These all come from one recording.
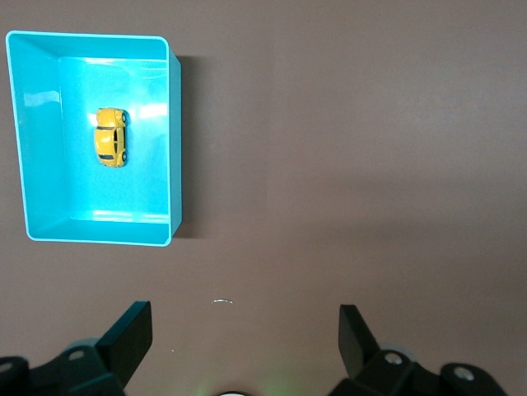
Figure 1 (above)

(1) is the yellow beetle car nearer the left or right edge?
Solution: left
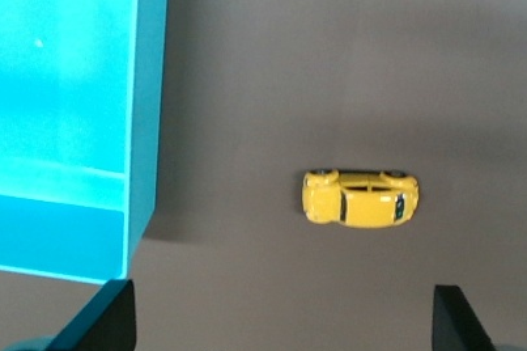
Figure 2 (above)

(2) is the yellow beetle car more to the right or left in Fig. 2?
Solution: right
